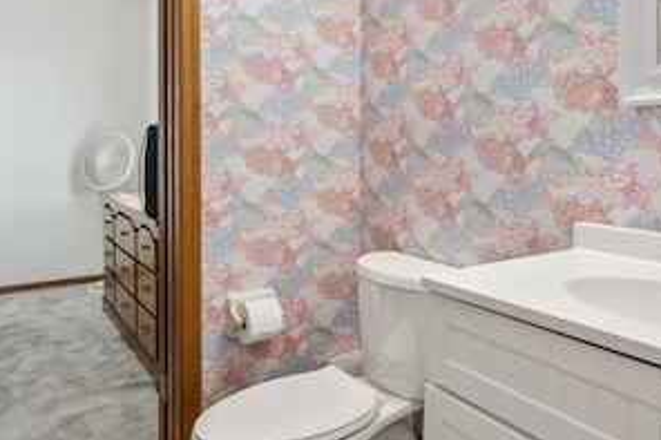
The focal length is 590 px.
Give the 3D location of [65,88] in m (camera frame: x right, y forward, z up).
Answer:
(-1.93, 4.51, 1.00)

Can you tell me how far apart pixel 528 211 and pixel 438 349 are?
0.54m

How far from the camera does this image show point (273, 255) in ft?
6.42

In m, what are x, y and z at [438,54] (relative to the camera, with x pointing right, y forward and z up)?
(0.33, 1.69, 0.49)

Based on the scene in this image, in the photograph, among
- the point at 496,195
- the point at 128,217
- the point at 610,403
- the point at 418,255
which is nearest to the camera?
the point at 610,403

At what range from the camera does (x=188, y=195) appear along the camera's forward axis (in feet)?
5.91

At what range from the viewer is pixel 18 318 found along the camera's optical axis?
385 centimetres

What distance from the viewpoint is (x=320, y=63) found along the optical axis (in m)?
1.97

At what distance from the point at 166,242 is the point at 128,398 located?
1086 mm

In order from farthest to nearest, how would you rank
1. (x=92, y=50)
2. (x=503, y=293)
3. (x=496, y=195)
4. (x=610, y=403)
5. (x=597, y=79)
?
1. (x=92, y=50)
2. (x=496, y=195)
3. (x=597, y=79)
4. (x=503, y=293)
5. (x=610, y=403)

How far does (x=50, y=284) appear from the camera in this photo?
4.62 metres

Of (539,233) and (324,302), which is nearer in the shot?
(539,233)

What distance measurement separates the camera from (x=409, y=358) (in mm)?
1568

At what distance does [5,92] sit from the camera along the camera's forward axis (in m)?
4.32

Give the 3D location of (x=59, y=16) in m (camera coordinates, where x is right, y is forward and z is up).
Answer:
(-1.95, 4.41, 1.50)

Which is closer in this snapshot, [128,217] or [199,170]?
[199,170]

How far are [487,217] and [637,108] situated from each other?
0.51 m

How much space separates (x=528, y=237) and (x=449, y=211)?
29 centimetres

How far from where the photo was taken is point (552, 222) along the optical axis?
1408mm

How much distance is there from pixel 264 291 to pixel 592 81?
3.82ft

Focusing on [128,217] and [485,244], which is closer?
[485,244]

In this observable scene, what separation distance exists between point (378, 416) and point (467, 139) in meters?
0.77

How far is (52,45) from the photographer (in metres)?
4.42
